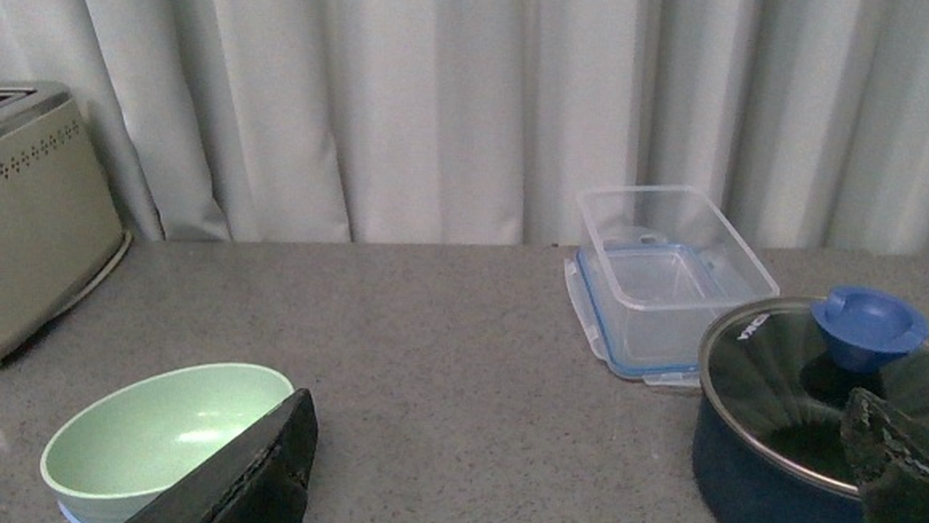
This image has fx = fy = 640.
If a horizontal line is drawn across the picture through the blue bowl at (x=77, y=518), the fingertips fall above it.
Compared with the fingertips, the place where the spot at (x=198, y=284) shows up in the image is higher.
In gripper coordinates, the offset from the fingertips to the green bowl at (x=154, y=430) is 0.245 meters to the left, 0.235 meters down and 0.228 meters forward.
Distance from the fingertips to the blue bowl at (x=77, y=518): 0.345 meters.
